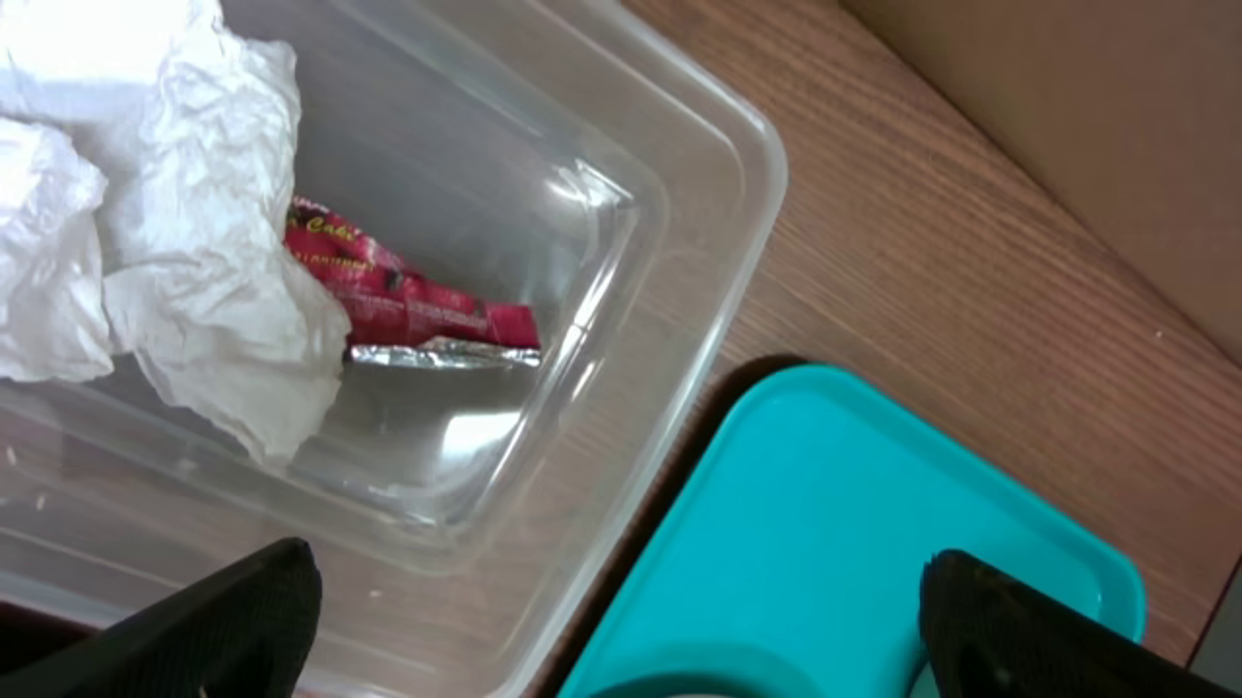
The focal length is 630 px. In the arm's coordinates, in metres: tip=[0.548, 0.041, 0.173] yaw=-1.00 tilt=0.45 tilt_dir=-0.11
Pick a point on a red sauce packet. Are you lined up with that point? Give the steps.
Red sauce packet: at (424, 326)
Where the gripper would land: (499, 386)
Error right in the image ≈ -0.029 m
Error up in the image ≈ 0.027 m
Image right, in the arm's axes = (cos(yaw), sin(yaw)) = (cos(-1.00), sin(-1.00)) = (0.540, -0.841)
Image up, in the arm's axes = (-sin(yaw), cos(yaw)) = (0.841, 0.540)
Move = error right · image right + error up · image up = -0.029 · (0.540, -0.841) + 0.027 · (0.841, 0.540) = (0.007, 0.039) m
Goal = tip + move = (0.548, 0.041) + (0.007, 0.039) = (0.555, 0.080) m
Length of the move = √(0.007² + 0.039²) = 0.040 m
Lined up (within 0.02 m)? 0.040 ≥ 0.02, so no
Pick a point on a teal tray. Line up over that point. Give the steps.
Teal tray: at (765, 607)
Where the gripper would land: (499, 386)
Error right in the image ≈ 0.127 m
Error up in the image ≈ -0.116 m
Image right, in the arm's axes = (cos(yaw), sin(yaw)) = (cos(-1.00), sin(-1.00)) = (0.540, -0.841)
Image up, in the arm's axes = (-sin(yaw), cos(yaw)) = (0.841, 0.540)
Move = error right · image right + error up · image up = 0.127 · (0.540, -0.841) + (-0.116) · (0.841, 0.540) = (-0.029, -0.169) m
Goal = tip + move = (0.548, 0.041) + (-0.029, -0.169) = (0.519, -0.128) m
Length of the move = √((-0.029)² + (-0.169)²) = 0.171 m
Lined up already (within 0.02 m)? 0.171 ≥ 0.02, so no
